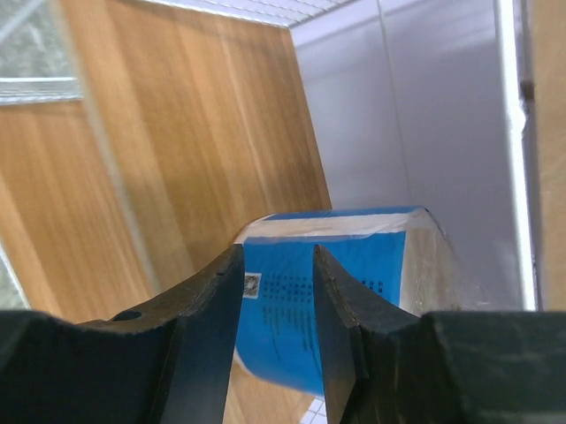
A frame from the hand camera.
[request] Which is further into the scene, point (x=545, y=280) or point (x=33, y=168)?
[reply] point (x=33, y=168)
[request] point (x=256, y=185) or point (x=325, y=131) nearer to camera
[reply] point (x=256, y=185)
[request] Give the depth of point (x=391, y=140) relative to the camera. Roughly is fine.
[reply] around 32 centimetres
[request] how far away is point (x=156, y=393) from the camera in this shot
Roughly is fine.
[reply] around 6 centimetres
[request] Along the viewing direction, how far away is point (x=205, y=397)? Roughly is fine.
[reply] around 9 centimetres
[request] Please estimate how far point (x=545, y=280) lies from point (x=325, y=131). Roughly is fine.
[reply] around 29 centimetres
